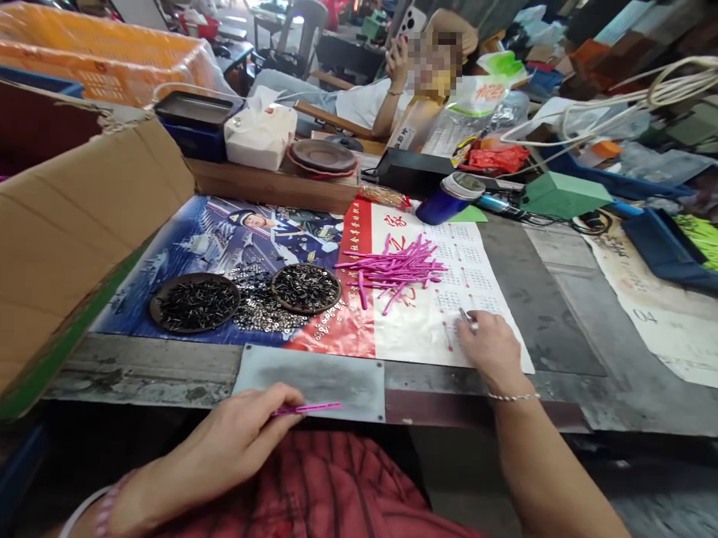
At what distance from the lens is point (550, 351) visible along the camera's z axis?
1.654 feet

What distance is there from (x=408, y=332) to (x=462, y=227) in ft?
1.291

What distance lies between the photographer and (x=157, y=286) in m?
0.304

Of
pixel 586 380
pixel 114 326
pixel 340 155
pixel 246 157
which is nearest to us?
pixel 114 326

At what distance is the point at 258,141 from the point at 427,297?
45.0 centimetres

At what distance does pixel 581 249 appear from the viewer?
74.4cm

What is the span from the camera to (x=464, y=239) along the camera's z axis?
611mm

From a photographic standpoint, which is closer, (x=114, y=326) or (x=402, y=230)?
(x=114, y=326)

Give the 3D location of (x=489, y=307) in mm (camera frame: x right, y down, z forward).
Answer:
(244, 98, 509)

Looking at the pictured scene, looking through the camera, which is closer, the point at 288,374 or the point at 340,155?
the point at 288,374

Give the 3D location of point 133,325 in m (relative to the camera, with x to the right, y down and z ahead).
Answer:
(-0.304, 0.102, 0.269)

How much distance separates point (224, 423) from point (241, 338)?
146mm

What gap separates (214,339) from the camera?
296mm

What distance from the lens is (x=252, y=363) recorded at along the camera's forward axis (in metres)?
0.292

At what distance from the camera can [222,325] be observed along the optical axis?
1.004ft

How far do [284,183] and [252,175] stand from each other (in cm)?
5.9

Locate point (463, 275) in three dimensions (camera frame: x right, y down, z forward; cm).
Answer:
(21.1, 1.7, 54.1)

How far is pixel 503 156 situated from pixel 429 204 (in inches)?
17.07

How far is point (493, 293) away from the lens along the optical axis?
0.538 metres

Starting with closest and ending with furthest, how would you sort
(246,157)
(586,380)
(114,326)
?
(114,326), (246,157), (586,380)

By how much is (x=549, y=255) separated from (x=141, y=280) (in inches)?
34.61

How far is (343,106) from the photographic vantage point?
115.3 centimetres

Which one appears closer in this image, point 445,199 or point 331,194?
point 331,194
